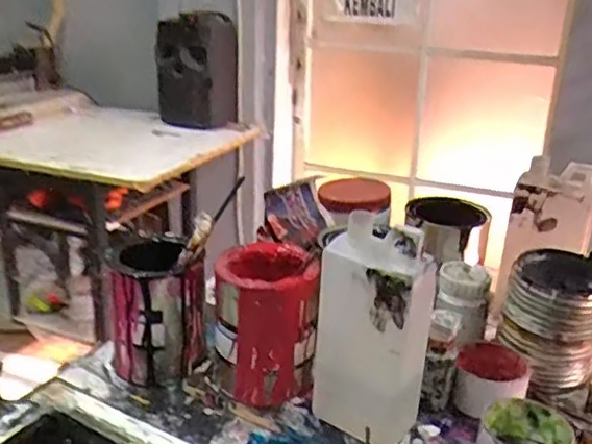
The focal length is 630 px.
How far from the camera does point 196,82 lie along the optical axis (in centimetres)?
198.3

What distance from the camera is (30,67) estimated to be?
2293 mm

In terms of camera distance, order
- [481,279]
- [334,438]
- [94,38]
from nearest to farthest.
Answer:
[334,438] → [481,279] → [94,38]

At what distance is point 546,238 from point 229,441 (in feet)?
1.454

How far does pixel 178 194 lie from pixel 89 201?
0.390m

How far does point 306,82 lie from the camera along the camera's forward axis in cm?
226.0

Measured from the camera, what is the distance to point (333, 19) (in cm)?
214.1

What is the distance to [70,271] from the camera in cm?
214.1

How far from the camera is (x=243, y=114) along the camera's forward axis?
221.4 centimetres

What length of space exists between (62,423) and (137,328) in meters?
0.125

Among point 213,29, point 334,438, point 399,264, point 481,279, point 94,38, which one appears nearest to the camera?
point 399,264

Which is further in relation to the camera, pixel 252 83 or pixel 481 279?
pixel 252 83

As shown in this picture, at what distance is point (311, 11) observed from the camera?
2.152 metres

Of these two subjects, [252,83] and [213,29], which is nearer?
[213,29]

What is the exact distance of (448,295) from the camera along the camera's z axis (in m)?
0.739

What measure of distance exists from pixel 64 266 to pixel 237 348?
164.8 cm

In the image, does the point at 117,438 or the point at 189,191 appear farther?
the point at 189,191

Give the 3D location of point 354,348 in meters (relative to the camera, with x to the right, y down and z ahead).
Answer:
(0.056, 0.121, 0.604)

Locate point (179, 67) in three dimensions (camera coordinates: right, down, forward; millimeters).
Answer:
(-367, -489, 2005)

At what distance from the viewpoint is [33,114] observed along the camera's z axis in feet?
7.022

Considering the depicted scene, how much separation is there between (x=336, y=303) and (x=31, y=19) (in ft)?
6.928

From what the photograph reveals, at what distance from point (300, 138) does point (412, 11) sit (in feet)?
2.016

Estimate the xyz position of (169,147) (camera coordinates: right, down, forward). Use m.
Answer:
(-0.377, -0.222, 1.890)
